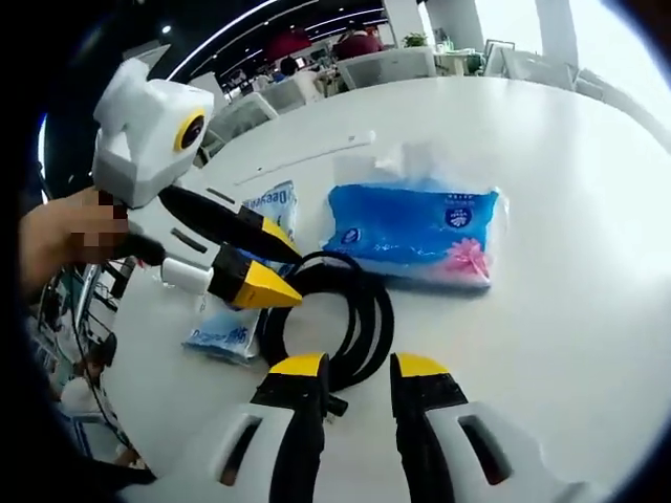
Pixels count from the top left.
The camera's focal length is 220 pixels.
[INFO] camera-to-surface at (404,384) distance: 0.080 m
[INFO] line length the surface at (337,252) to the surface at (364,247): 0.024 m
[INFO] depth of the surface at (447,421): 0.052 m
[INFO] foreground pick, the surface at (509,151) vs the surface at (521,252): The surface at (521,252)
[INFO] measured depth of the surface at (524,147): 0.256 m
[INFO] the surface at (364,247) z distance from camera: 0.182 m
